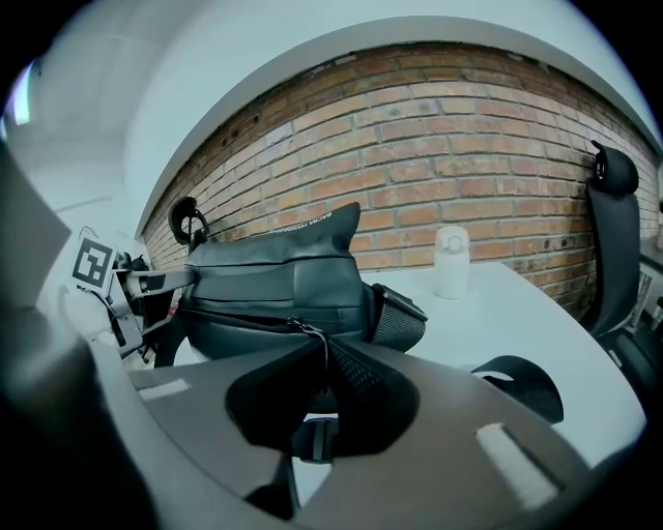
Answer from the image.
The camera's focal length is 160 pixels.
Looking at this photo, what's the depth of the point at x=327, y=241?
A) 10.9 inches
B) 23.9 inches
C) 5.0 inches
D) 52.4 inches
C)
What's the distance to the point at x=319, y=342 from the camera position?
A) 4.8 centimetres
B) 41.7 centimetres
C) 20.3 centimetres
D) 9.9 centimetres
D)
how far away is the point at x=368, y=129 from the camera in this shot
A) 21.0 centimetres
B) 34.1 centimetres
B)
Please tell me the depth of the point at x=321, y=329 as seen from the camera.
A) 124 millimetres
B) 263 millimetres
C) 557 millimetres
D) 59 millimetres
A)
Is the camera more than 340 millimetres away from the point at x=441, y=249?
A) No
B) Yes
A)
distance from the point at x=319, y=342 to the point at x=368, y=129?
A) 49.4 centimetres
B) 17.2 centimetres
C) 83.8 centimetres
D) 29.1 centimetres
A)
